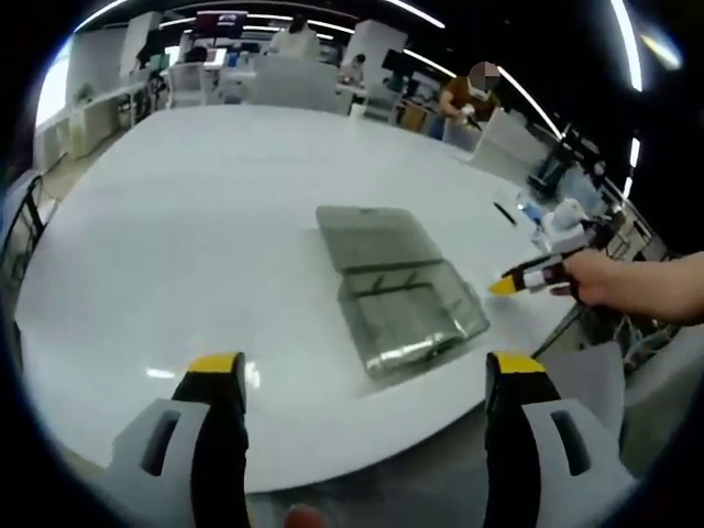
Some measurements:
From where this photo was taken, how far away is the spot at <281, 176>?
Roughly 43.3 centimetres.

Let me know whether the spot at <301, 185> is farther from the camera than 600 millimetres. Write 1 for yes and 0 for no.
0

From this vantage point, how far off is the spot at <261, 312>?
Looks like 23.0 centimetres.

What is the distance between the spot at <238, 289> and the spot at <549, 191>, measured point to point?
I get 232.2 centimetres.

